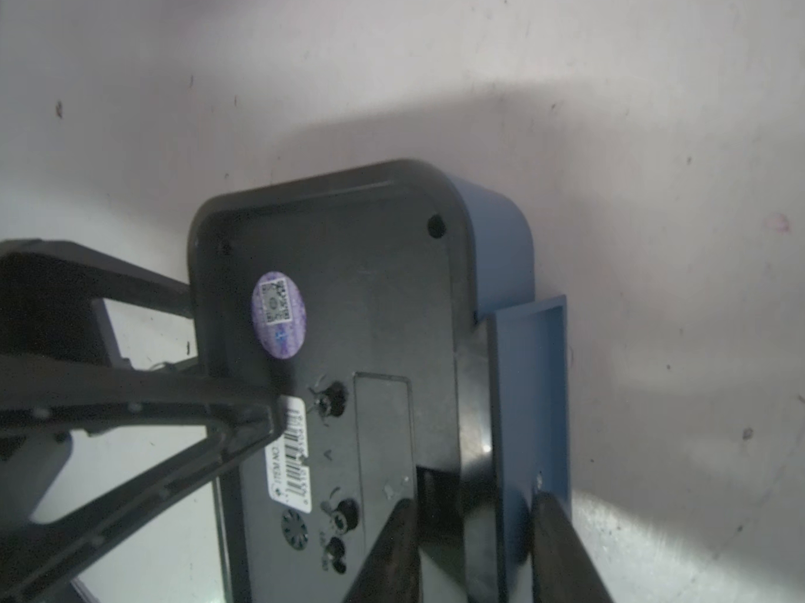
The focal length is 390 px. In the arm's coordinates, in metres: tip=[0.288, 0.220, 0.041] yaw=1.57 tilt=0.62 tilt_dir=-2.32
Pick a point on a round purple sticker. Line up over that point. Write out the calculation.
Round purple sticker: pixel (280, 317)
Where the gripper would land: (436, 512)
Offset right in the image ≈ -0.049 m
Offset up in the image ≈ 0.042 m
Image right, in the arm's axes = (cos(yaw), sin(yaw)) = (cos(1.57), sin(1.57)) = (0.001, 1.000)
Image up, in the arm's axes = (-sin(yaw), cos(yaw)) = (-1.000, 0.001)
Move = offset right · image right + offset up · image up = -0.049 · (0.001, 1.000) + 0.042 · (-1.000, 0.001) = (-0.042, -0.049) m
New position = tip + move = (0.288, 0.220) + (-0.042, -0.049) = (0.246, 0.171) m
Distance to move = √((-0.042)² + (-0.049)²) = 0.065 m
Lined up before moving (within 0.02 m)? 0.065 ≥ 0.02, so no
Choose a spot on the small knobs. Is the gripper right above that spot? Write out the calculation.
Small knobs: pixel (345, 513)
Where the gripper would land: (436, 512)
Offset right in the image ≈ -0.025 m
Offset up in the image ≈ -0.006 m
Image right, in the arm's axes = (cos(yaw), sin(yaw)) = (cos(1.57), sin(1.57)) = (0.001, 1.000)
Image up, in the arm's axes = (-sin(yaw), cos(yaw)) = (-1.000, 0.001)
Move = offset right · image right + offset up · image up = -0.025 · (0.001, 1.000) + (-0.006) · (-1.000, 0.001) = (0.006, -0.025) m
New position = tip + move = (0.288, 0.220) + (0.006, -0.025) = (0.294, 0.195) m
Distance to move = √(0.006² + (-0.025)²) = 0.026 m
Lined up (within 0.02 m)? 0.026 ≥ 0.02, so no
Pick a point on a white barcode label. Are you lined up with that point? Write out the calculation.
White barcode label: pixel (294, 463)
Where the gripper would land: (436, 512)
Offset right in the image ≈ -0.046 m
Offset up in the image ≈ 0.001 m
Image right, in the arm's axes = (cos(yaw), sin(yaw)) = (cos(1.57), sin(1.57)) = (0.001, 1.000)
Image up, in the arm's axes = (-sin(yaw), cos(yaw)) = (-1.000, 0.001)
Move = offset right · image right + offset up · image up = -0.046 · (0.001, 1.000) + 0.001 · (-1.000, 0.001) = (-0.001, -0.046) m
New position = tip + move = (0.288, 0.220) + (-0.001, -0.046) = (0.287, 0.174) m
Distance to move = √((-0.001)² + (-0.046)²) = 0.046 m
Lined up (within 0.02 m)? 0.046 ≥ 0.02, so no
